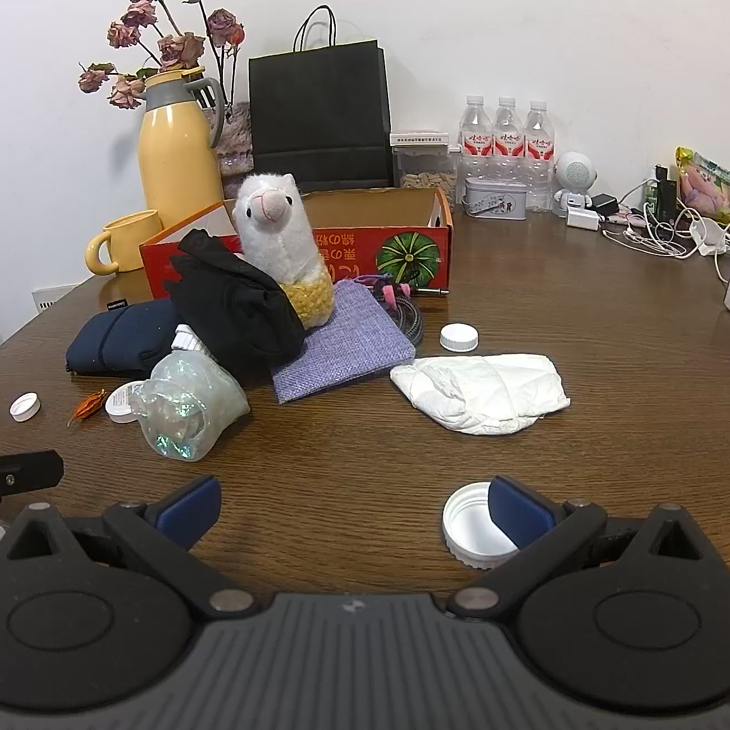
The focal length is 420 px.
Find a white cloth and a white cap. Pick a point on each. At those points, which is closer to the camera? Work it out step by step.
White cloth: at (496, 393), depth ~ 24.4 cm
White cap: at (458, 338), depth ~ 31.0 cm
Depths: 24.4 < 31.0
Closer to the camera: white cloth
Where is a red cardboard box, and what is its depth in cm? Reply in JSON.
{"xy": [399, 232], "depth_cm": 35.8}
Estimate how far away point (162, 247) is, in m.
0.396
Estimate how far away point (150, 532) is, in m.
0.074
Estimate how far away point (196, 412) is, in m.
0.210
